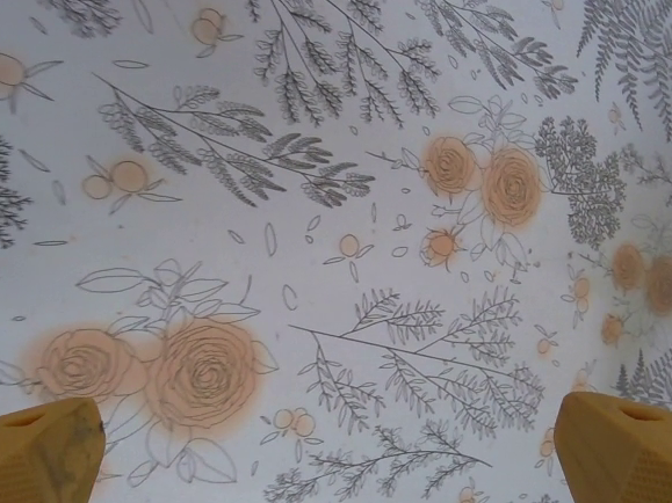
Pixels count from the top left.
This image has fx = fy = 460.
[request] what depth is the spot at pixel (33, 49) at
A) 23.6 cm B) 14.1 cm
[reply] B
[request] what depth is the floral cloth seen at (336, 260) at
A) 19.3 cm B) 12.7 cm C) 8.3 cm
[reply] A
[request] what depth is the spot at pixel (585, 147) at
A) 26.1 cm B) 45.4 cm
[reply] A
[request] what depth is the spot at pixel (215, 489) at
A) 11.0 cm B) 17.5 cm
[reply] B
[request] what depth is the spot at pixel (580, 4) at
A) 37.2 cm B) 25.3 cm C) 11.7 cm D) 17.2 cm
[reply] B
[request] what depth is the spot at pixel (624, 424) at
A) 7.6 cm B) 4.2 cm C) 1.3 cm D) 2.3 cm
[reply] A
